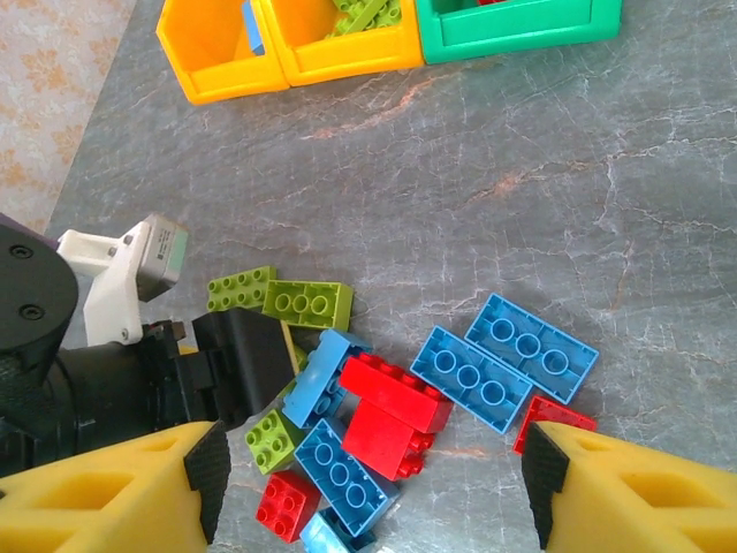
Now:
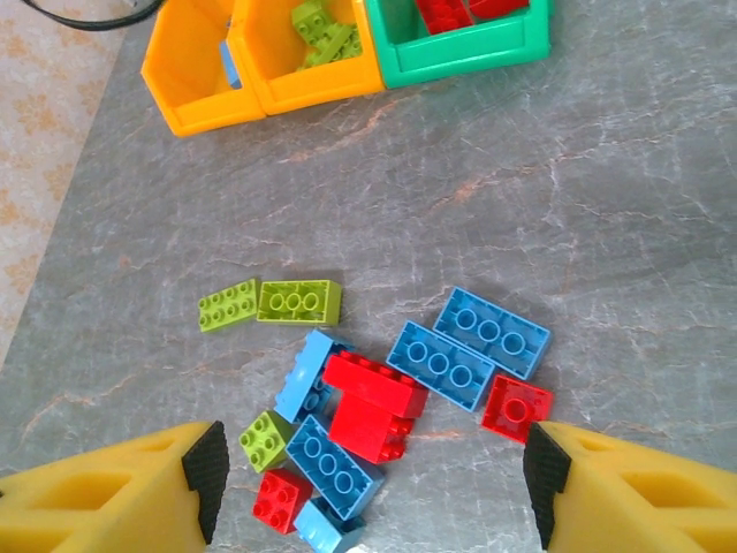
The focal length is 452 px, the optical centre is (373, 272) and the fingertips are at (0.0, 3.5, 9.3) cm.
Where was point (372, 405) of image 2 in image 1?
[392, 416]
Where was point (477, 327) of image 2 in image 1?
[514, 340]
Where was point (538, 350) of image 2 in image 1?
[583, 373]
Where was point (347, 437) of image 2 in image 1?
[361, 448]
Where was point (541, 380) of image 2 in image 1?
[582, 404]
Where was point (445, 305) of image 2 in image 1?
[478, 312]
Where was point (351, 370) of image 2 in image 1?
[370, 375]
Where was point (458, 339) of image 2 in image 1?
[492, 351]
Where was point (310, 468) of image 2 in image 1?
[320, 476]
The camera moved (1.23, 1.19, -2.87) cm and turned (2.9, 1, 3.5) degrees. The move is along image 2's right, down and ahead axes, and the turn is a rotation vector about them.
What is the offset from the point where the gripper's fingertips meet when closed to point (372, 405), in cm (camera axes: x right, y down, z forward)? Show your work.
Same point in image 1: (392, 416)
Lens distortion: small
Without the rotation = (392, 416) rotated by (-2.9, -1, -3.5) degrees = (394, 440)
Disparity in y = 440 − 405 = 35 px
Pixels from centre = 440 − 272 = 168 px
Depth = (focal length × move down − pixels from centre × move ahead) ÷ disparity = (452 × 1.19 − 168 × (-2.87)) ÷ 35 = (537.88 − (-482.16)) ÷ 35 = 1020.04 ÷ 35 = 29.1 cm
Right of the camera = (x − centre x) × depth ÷ focal length = (372 − 373) × 29.1 ÷ 452 = -0.1 cm
Down from the camera = (y − centre y) × depth ÷ focal length = (405 − 272) × 29.1 ÷ 452 = 8.6 cm
Offset = (right, down, depth) − fingertips = (-0.1, 8.6, 29.1) − (0.0, 3.5, 9.3) = (-0.1, 5.1, 19.8) cm
Is that point where the fingertips would close? no
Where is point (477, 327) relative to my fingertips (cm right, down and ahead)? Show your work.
Same point in image 1: (514, 340)
Lens distortion: small
Without the rotation = (514, 340) rotated by (-2.9, -1, -3.5) degrees = (511, 355)
Disparity in x = 511 − 477 = 34 px
Pixels from centre = 511 − 373 = 138 px
Depth = (focal length × move right − pixels from centre × move ahead) ÷ disparity = (452 × 1.23 − 138 × (-2.87)) ÷ 34 = (555.96 − (-396.06)) ÷ 34 = 952.02 ÷ 34 = 28.0 cm
Right of the camera = (x − centre x) × depth ÷ focal length = (477 − 373) × 28.0 ÷ 452 = 6.4 cm
Down from the camera = (y − centre y) × depth ÷ focal length = (327 − 272) × 28.0 ÷ 452 = 3.4 cm
Offset = (right, down, depth) − fingertips = (6.4, 3.4, 28.0) − (0.0, 3.5, 9.3) = (6.4, -0.1, 18.7) cm
Is that point where the fingertips would close? no
